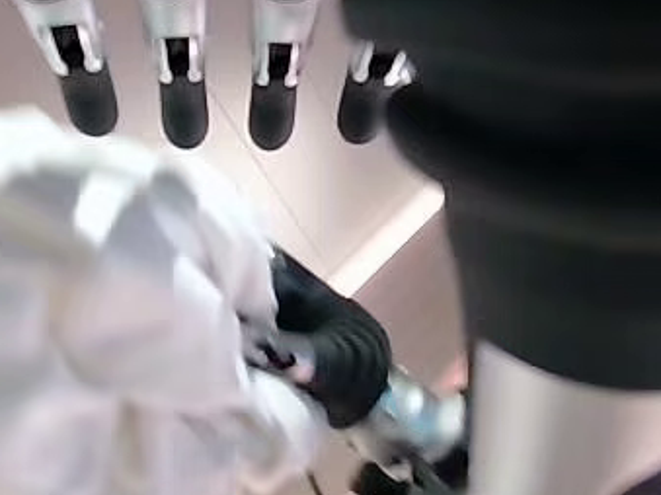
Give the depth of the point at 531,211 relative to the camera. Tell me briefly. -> Looks like 8 cm.
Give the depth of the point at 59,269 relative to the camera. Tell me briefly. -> Looks like 17 cm.
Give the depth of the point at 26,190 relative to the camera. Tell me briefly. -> Looks like 17 cm.
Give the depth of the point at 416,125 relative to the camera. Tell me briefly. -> Looks like 8 cm.
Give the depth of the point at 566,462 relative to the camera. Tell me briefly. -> Looks like 11 cm.
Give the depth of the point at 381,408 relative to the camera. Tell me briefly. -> Looks like 35 cm.
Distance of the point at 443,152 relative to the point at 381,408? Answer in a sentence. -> That's roughly 29 cm.
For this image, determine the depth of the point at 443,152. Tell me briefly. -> 8 cm or so.
